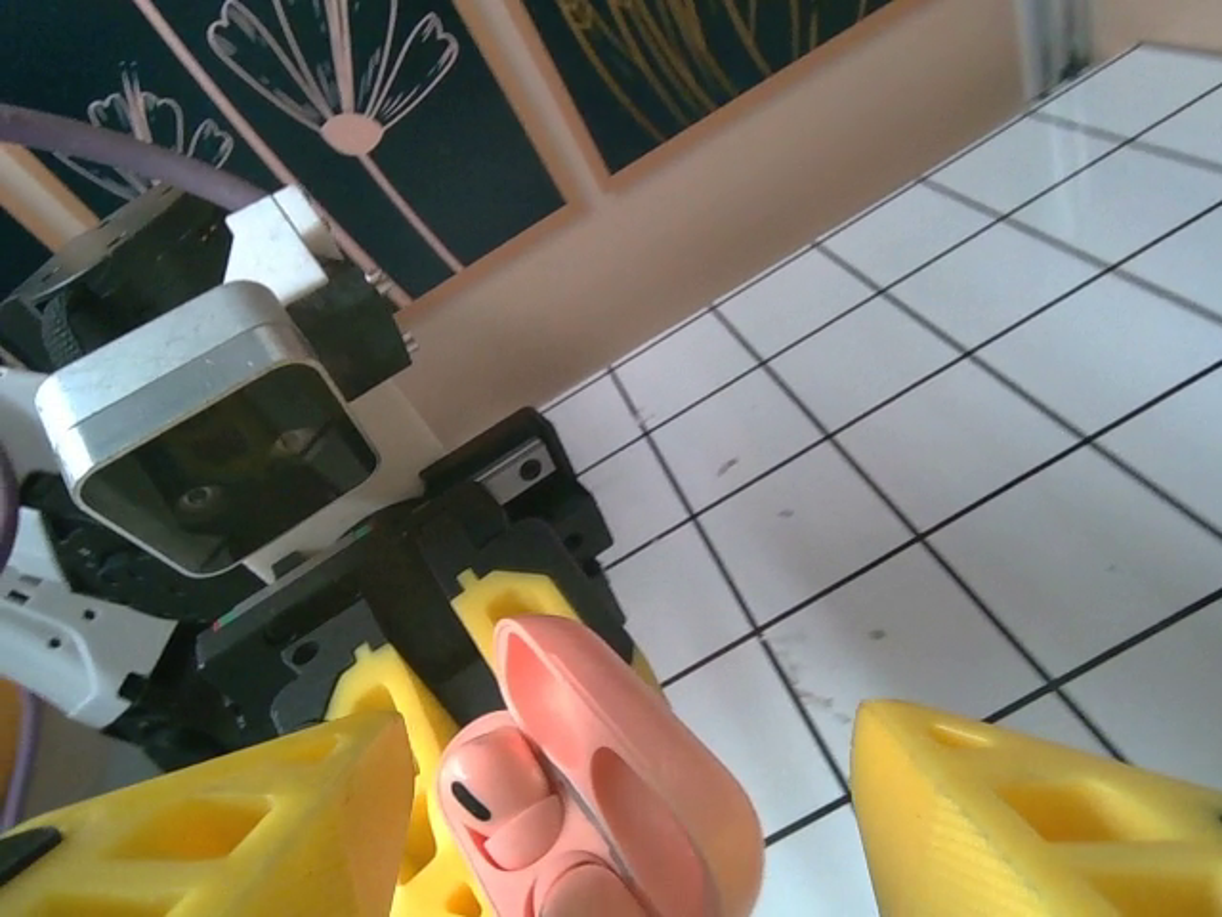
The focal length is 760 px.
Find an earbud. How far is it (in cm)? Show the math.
Location: (499, 784)
Endpoints: (471, 740), (535, 858)
Apparent size = √((535 − 471)² + (858 − 740)²) = 134 px
Real size ≈ 2.0 cm
Distance from the camera = focal length × real size / apparent size = 760 × 2.0 / 134 = 11.3 cm
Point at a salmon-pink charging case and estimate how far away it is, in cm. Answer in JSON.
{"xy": [638, 826], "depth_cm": 10.3}
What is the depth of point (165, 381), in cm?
11.6
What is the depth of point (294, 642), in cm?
15.9
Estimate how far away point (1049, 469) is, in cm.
39.3
